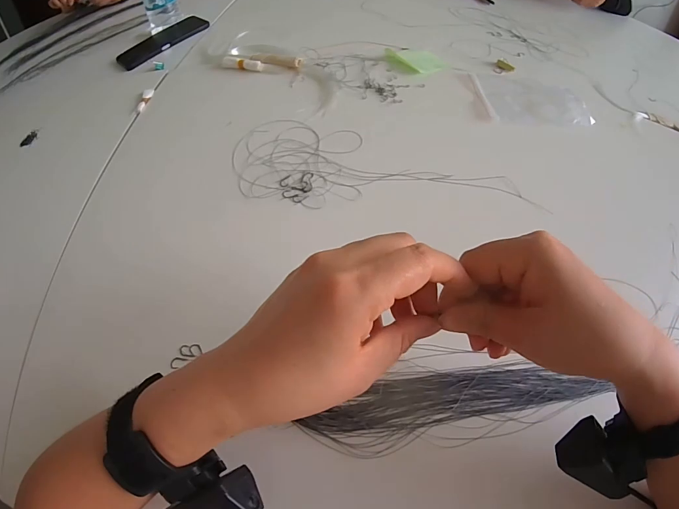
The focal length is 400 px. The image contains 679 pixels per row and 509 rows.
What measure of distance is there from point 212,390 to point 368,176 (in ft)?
0.869

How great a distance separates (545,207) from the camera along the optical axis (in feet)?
1.160

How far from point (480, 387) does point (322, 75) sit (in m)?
0.403

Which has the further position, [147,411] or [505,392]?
[505,392]

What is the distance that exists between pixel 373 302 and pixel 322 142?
0.923 ft

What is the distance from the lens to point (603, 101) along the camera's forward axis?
1.538ft

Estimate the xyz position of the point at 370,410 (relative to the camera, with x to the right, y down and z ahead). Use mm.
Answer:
(22, 109, 266)

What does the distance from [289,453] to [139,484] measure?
0.383 feet

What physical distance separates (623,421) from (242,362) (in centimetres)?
21.8

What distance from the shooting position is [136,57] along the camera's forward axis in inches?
22.23

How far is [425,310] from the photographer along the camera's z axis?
0.678 ft

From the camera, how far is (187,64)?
0.530 metres

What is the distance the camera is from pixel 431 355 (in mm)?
289

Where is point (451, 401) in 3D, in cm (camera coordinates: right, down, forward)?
(8.1, 10.5, 26.6)

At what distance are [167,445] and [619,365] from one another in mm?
222

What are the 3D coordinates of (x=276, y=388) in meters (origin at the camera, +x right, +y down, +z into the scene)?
(-0.027, 0.056, 0.161)

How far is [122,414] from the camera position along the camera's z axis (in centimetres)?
17.8

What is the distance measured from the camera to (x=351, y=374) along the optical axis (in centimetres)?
17.1

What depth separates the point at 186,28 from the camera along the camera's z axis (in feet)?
2.004
